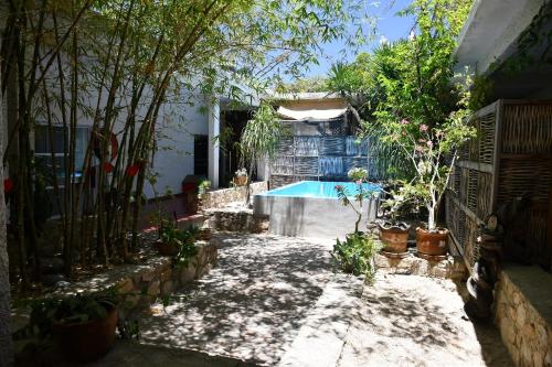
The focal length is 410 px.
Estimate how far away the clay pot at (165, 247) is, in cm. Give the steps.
Edges: (155, 247), (178, 249)
True size ≈ 25.9 cm
Size in pixels = √((178 - 155)² + (249 - 247)²) = 23 px
Distance from the camera = focal length × true size / size in pixels = 410 × 25.9 / 23 = 461.7 cm
